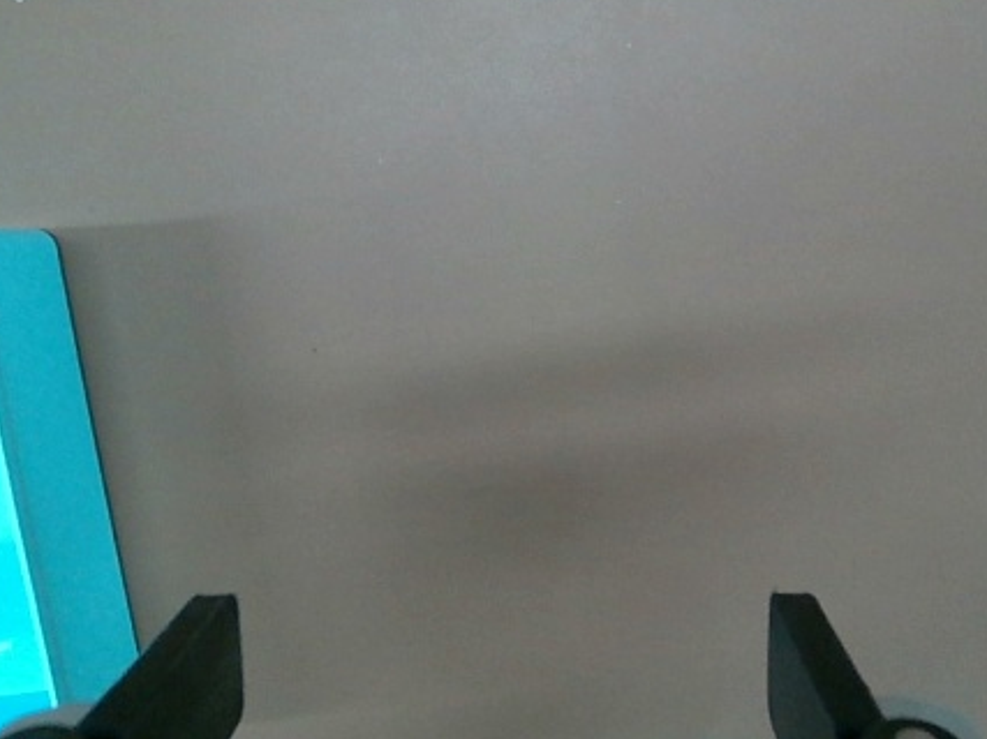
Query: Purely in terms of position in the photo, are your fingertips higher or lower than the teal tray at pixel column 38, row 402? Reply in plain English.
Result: The fingertips are lower in the photo.
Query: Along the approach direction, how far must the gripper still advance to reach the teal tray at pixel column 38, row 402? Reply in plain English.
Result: Along the gripper's pointing direction, the teal tray at pixel column 38, row 402 lies ahead of the fingertips by 33.4 cm.
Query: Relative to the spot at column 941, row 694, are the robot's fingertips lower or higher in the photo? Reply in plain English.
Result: In the photo, the robot's fingertips appear higher than the spot at column 941, row 694.
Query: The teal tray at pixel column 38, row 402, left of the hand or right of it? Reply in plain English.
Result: From the hand's current position, the teal tray at pixel column 38, row 402 is to the left.
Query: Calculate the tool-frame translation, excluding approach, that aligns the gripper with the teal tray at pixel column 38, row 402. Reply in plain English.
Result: To line the gripper up with the teal tray at pixel column 38, row 402 in its own frame, it should move 28.7 cm left and 4.2 cm down.
